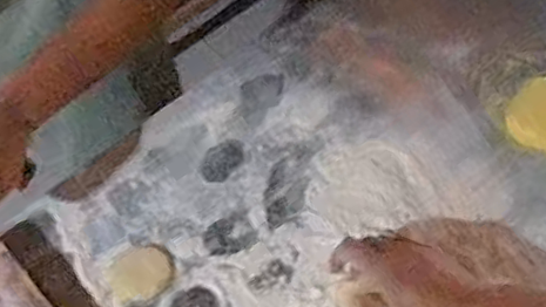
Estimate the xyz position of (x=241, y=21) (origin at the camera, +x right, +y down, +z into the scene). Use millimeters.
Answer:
(-40, -175, 965)

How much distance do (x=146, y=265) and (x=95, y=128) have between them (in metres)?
0.23

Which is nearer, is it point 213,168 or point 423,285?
point 423,285

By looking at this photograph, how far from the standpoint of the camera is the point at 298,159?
83.1cm

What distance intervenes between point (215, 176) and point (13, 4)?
0.968 feet

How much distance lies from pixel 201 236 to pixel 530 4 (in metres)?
0.50

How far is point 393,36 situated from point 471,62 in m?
0.10

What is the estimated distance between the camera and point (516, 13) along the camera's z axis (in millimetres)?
884

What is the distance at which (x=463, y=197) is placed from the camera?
77.5 centimetres

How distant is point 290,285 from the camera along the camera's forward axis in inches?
29.36

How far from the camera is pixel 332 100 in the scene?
874 millimetres

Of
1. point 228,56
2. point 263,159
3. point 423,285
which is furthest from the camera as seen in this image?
point 228,56

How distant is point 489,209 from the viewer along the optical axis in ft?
2.51

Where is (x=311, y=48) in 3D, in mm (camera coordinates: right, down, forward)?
(51, -133, 913)

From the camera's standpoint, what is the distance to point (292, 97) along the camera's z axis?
0.88 m

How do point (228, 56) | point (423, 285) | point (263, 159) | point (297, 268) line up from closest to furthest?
point (423, 285) < point (297, 268) < point (263, 159) < point (228, 56)

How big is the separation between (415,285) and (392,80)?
0.33 m

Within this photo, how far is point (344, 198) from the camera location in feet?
2.59

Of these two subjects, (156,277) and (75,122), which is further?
(75,122)

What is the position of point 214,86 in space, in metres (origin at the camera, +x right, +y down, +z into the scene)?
(-0.073, -0.084, 0.909)

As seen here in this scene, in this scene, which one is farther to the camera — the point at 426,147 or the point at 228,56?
the point at 228,56

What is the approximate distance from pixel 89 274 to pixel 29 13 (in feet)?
1.04

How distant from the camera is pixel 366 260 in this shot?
25.71 inches
